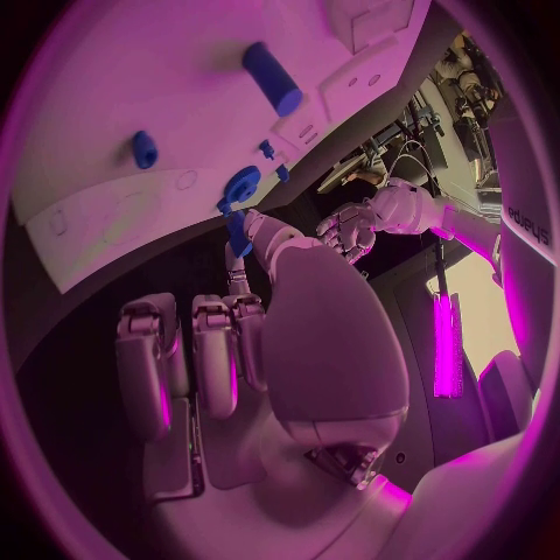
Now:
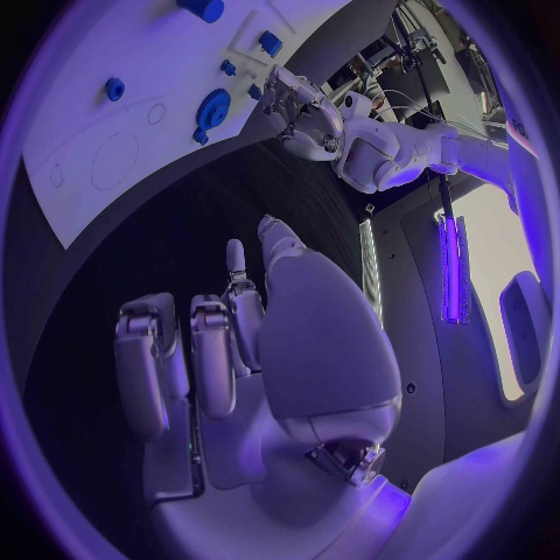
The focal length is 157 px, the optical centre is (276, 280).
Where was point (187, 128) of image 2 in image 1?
[212, 197]
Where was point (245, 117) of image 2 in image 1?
[266, 190]
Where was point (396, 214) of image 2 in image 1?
[389, 282]
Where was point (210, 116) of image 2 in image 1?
[239, 191]
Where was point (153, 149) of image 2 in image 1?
[175, 213]
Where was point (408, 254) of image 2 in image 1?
[401, 323]
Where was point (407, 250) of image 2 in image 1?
[400, 319]
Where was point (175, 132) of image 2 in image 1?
[200, 199]
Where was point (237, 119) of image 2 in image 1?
[259, 192]
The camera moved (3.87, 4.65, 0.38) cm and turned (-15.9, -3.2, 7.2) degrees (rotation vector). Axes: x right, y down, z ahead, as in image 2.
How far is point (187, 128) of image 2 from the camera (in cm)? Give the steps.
Match in image 1: (212, 197)
Lens distortion: too large to triangulate
Depth by eye ≈ 17.0 cm
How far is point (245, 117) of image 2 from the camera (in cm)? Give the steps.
Match in image 1: (266, 190)
Lens distortion: too large to triangulate
Depth by eye ≈ 27.8 cm
